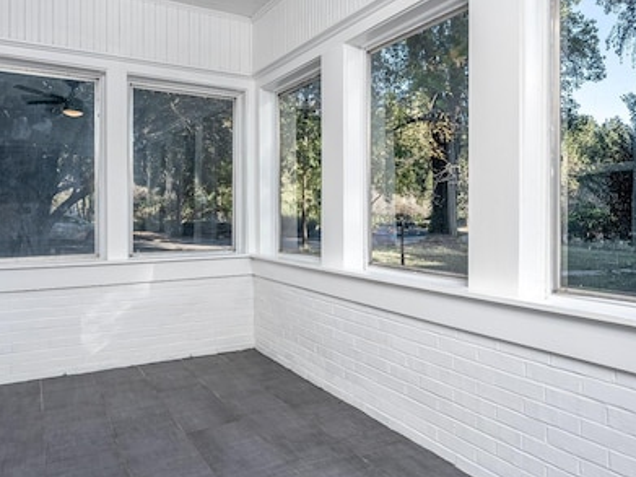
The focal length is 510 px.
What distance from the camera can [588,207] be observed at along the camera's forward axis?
6.67ft

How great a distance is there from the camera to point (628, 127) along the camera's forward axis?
6.22 feet

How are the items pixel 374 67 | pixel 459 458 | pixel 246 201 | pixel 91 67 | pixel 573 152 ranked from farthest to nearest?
pixel 246 201, pixel 91 67, pixel 374 67, pixel 459 458, pixel 573 152

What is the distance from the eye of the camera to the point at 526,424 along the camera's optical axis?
213 cm

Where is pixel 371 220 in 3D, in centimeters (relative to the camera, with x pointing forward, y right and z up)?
(325, 34, 12)

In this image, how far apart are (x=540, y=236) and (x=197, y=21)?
127 inches

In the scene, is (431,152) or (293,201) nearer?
(431,152)

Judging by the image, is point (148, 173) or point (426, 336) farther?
point (148, 173)

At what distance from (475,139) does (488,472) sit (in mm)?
1461

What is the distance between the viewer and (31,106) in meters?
3.65

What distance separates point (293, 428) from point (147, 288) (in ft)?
5.83

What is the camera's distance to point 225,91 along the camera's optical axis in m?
4.35

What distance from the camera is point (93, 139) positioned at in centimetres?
386

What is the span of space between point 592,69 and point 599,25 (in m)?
0.17

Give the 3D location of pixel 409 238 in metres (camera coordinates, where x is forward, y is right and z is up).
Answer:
(2.94, 0.52, 0.00)

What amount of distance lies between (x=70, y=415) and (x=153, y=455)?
0.79 metres

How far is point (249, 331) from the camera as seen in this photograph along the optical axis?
14.5ft

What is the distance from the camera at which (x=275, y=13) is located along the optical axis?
391cm

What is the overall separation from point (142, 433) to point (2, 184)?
2.08 meters

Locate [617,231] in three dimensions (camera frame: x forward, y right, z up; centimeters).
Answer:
(195, 112, 3)

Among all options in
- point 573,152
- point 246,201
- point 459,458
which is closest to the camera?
point 573,152

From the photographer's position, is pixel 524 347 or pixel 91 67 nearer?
pixel 524 347

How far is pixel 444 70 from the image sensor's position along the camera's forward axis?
2.63 meters
